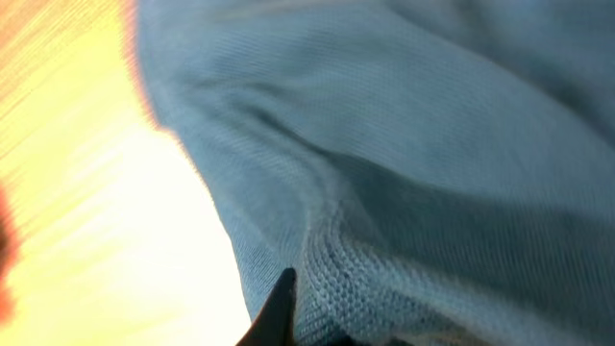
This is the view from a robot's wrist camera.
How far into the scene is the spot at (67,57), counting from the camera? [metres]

Approx. 0.21 metres.

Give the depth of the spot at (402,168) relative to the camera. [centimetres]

Approx. 14 centimetres.

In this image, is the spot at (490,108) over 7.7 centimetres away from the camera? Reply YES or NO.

YES.

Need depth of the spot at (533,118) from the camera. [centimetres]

Approx. 12 centimetres.

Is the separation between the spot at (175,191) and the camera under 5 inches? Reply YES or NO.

NO.

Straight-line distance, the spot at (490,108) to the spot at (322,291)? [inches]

Approx. 4 inches.

